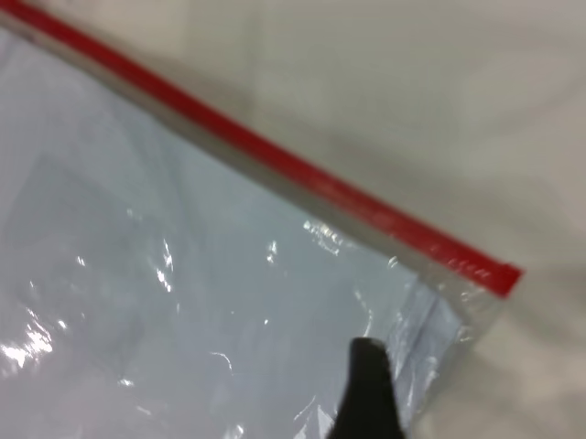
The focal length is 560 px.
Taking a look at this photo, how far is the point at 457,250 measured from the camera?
20.5 centimetres

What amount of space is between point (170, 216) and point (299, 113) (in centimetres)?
7.1

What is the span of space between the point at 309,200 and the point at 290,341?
0.06 metres

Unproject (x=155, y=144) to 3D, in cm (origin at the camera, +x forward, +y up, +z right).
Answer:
(24.8, 3.5, -5.9)

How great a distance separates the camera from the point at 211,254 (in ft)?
0.77

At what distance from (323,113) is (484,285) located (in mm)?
91

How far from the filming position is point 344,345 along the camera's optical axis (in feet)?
0.70

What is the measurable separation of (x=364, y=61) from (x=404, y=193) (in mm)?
55

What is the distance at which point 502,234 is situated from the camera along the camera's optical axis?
20.0 centimetres

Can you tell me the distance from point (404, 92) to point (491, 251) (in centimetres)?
6.8

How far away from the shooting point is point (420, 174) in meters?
0.21

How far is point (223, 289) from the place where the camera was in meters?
0.23

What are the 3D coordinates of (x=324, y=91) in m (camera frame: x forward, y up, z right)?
(0.226, 0.054, 0.015)

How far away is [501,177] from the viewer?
20.2 cm

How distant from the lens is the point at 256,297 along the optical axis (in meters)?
0.23

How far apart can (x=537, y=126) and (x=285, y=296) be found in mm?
113

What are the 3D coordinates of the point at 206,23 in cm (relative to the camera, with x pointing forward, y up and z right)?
(24.6, 8.8, -3.6)

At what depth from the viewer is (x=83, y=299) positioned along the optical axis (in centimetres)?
25.3

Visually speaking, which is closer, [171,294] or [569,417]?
[569,417]

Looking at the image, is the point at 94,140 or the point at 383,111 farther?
the point at 94,140
